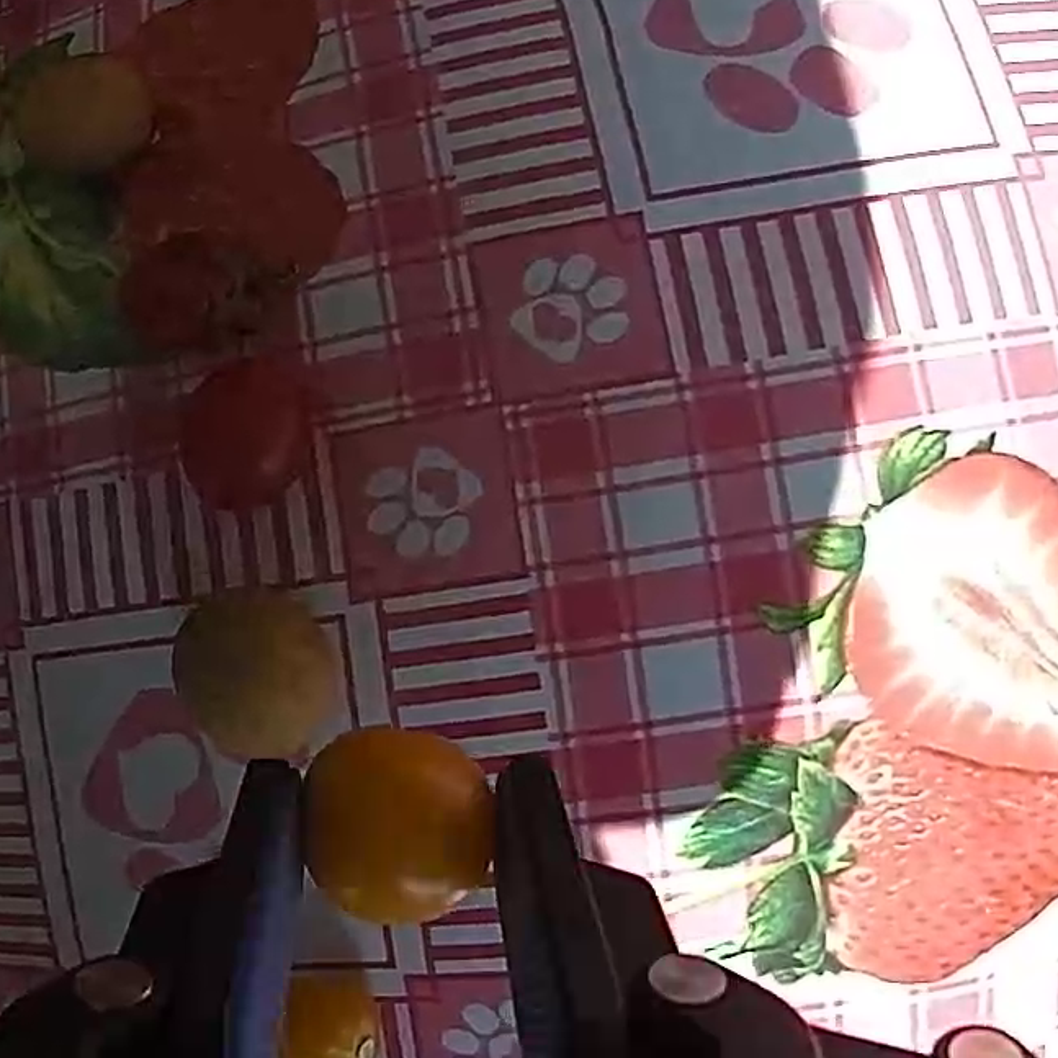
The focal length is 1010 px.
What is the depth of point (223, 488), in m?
0.161
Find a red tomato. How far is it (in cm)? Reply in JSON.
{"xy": [247, 430], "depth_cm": 15.8}
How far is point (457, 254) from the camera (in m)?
0.165
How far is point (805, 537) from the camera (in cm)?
14.8
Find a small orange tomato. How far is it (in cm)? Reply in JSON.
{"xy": [329, 1035], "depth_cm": 14.9}
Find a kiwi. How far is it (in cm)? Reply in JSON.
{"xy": [259, 676], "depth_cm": 15.0}
